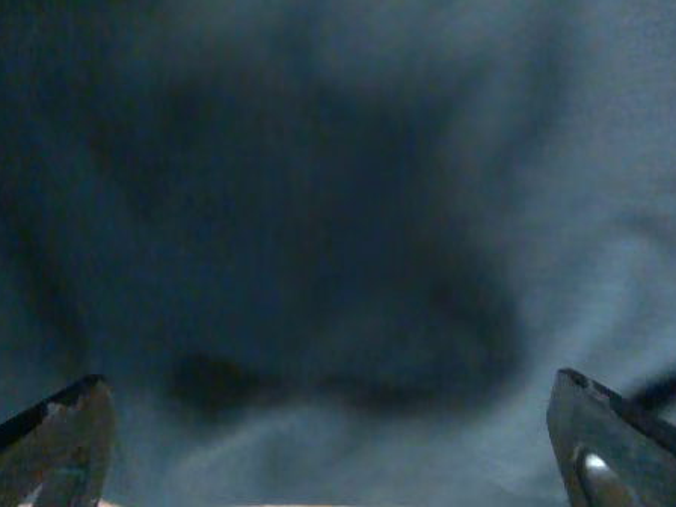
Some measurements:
**Question:** Gripper-to-dark cloth @ column 332, row 190 alignment offset, please.
(a) 0.1 cm to the right and 3.3 cm down (b) 0.1 cm to the right and 3.3 cm up
**Answer:** b

**Question:** how far forward must the claw go to be level with the dark cloth @ column 332, row 190
(a) 3.6 cm (b) 16.7 cm (c) 7.8 cm
**Answer:** a

